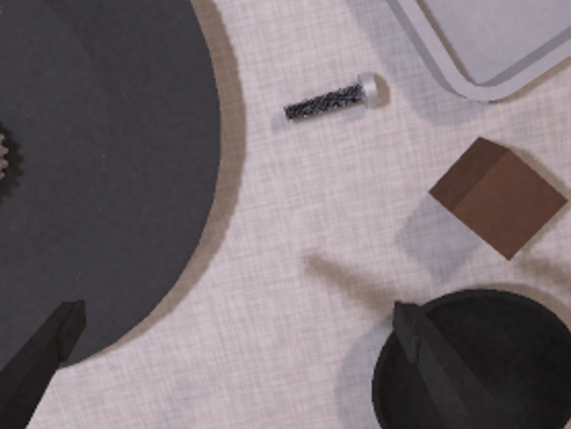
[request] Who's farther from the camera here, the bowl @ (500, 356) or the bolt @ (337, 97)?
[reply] bowl
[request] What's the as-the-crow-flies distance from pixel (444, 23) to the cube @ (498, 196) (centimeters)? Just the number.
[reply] 7.6
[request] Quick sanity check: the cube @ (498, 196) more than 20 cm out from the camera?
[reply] Yes.
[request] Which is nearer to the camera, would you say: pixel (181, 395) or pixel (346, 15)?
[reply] pixel (346, 15)
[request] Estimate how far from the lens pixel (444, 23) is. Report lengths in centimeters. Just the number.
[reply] 25.7
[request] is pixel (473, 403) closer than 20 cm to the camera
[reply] Yes.
